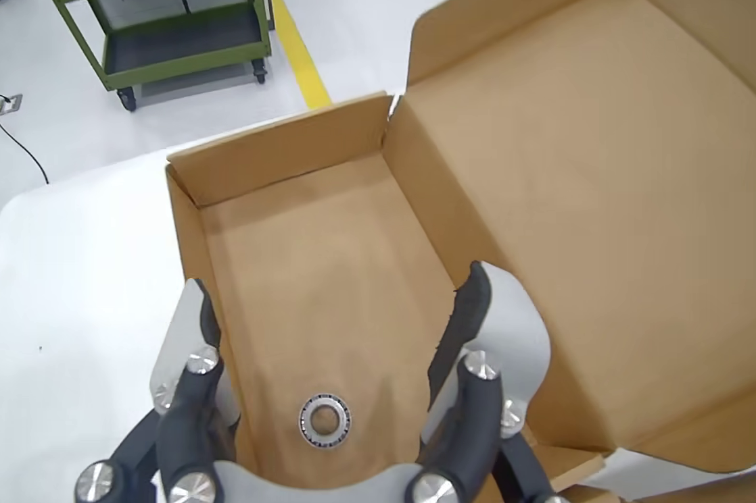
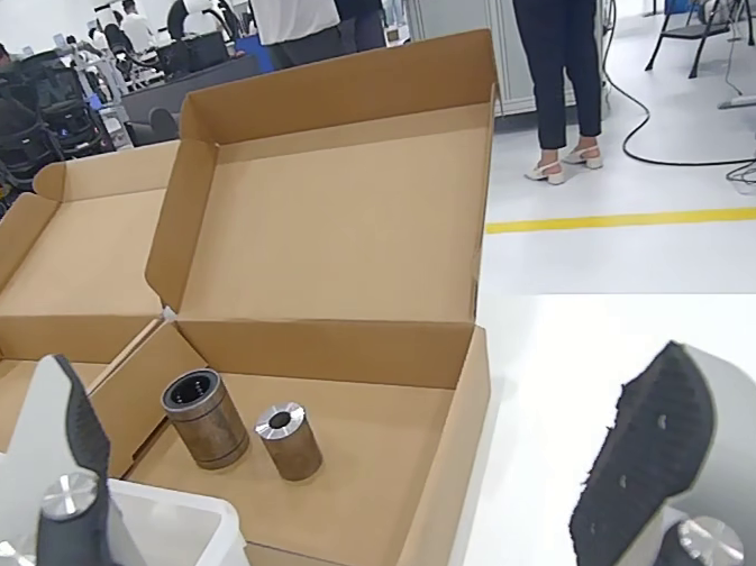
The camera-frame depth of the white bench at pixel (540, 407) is 16.7 inches.
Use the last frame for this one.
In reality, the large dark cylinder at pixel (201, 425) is 1.9 inches wide.
